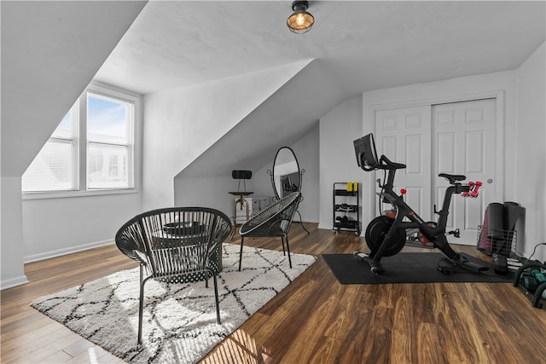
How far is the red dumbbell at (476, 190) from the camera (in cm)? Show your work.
Edge pixels: (478, 181), (474, 198)
True size ≈ 17.6 cm
Apparent size = √((478 - 474)² + (198 - 181)²) = 17 px
Focal length ≈ 270 px
Depth = focal length × true size / apparent size = 270 × 17.6 / 17 = 279.5 cm
